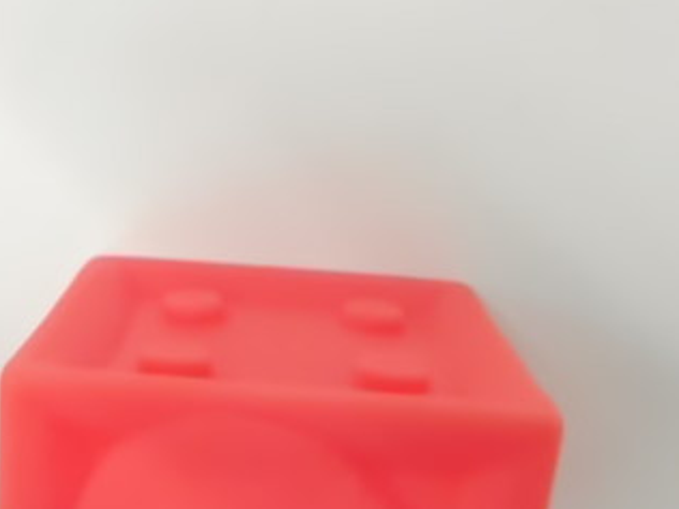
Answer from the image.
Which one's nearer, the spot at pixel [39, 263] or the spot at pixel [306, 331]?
spot at pixel [306, 331]
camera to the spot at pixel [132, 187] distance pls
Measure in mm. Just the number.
149
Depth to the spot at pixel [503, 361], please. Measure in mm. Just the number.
122
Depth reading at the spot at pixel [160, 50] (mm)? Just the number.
145
